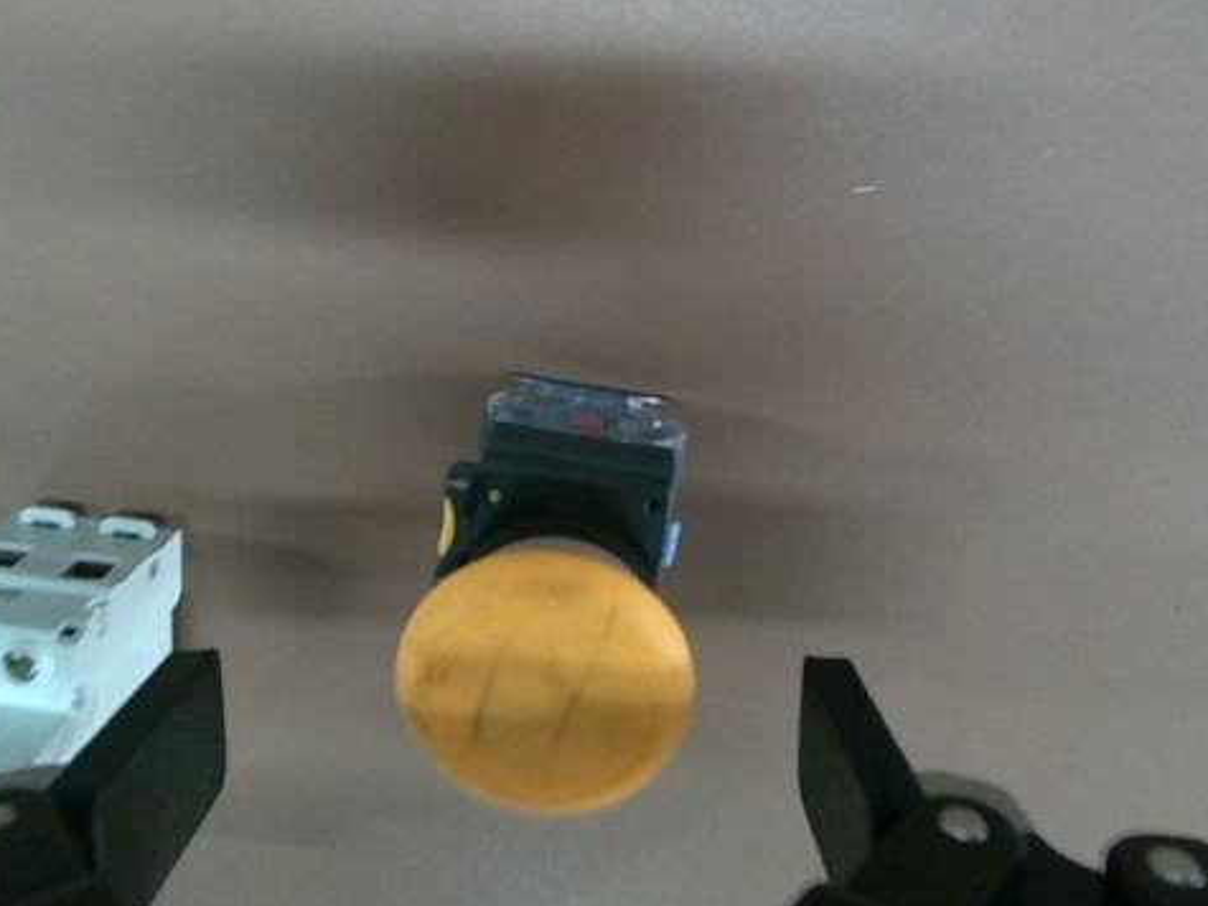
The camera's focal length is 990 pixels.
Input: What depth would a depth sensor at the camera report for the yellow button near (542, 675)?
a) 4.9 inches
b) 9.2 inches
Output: a
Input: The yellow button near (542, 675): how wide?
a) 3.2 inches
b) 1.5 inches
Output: b
